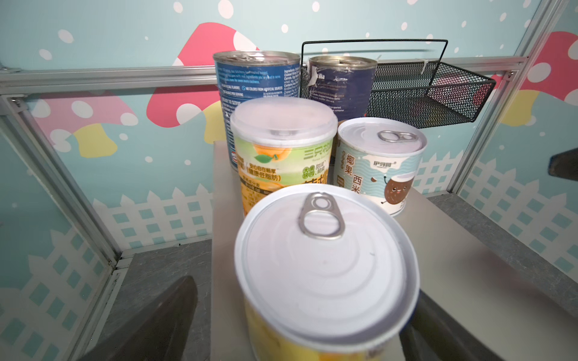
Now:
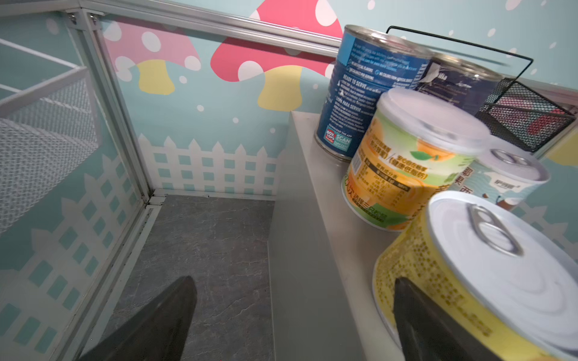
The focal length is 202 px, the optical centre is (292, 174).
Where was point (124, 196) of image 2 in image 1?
[87, 267]
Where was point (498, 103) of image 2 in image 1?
[436, 84]
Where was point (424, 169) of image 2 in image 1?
[274, 170]
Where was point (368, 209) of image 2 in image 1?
hidden
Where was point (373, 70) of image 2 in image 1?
[240, 87]
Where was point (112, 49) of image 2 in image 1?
[44, 125]
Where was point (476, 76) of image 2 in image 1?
[347, 68]
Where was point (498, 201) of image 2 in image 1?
[386, 182]
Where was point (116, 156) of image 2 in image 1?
[69, 228]
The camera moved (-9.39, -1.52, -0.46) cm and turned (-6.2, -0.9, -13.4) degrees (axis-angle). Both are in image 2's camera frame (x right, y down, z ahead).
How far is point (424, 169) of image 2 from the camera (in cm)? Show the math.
Same point in image 1: (274, 170)
Lens distortion: small
Without the rotation = (274, 170) rotated by (6.2, 0.9, 13.4) degrees = (281, 144)
Disparity in x = 281 - 424 = -143 px
Pixels from centre = 281 - 292 = -11 px
Depth = (focal length * move right - pixels from centre * move ahead) / disparity = (202 * (-9.39) - (-11) * (-0.46)) / (-143) = (-1896.78 - 5.06) / (-143) = -1901.84 / (-143) = 13.3 cm
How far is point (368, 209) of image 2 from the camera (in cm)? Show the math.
Same point in image 1: hidden, so can't triangulate
Depth by eye ~ 16.8 cm
